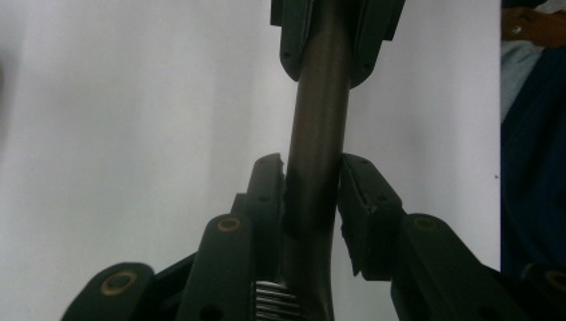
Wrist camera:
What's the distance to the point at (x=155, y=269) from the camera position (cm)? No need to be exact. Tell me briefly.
16 cm from the camera.
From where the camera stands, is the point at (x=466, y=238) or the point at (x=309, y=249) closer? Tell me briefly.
Going with the point at (x=309, y=249).
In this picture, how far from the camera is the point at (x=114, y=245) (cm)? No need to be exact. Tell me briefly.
I'd say 16 cm.
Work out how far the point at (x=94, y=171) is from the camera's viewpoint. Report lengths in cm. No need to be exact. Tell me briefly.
About 16 cm.
